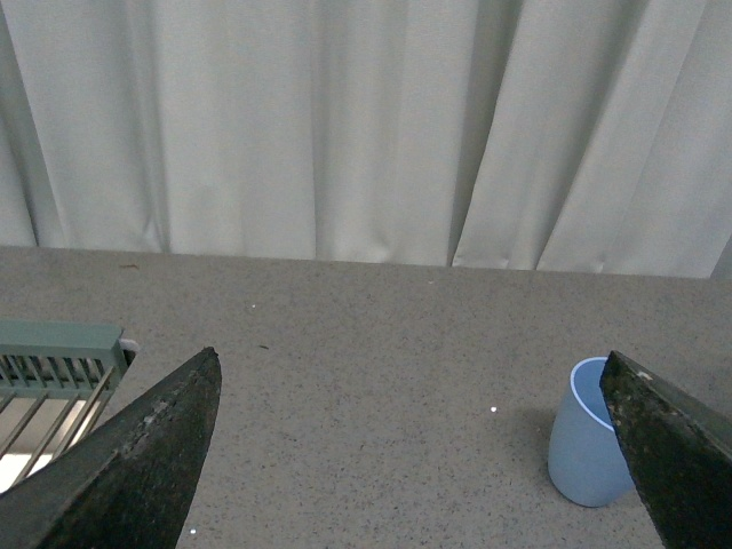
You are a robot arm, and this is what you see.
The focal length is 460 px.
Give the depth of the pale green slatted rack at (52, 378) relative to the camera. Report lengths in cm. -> 50.6
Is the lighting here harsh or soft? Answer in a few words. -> Soft and rather dim
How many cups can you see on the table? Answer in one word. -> One
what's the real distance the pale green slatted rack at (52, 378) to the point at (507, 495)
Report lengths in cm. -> 49.0
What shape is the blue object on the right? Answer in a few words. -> Roughly cylindrical, with a round opening
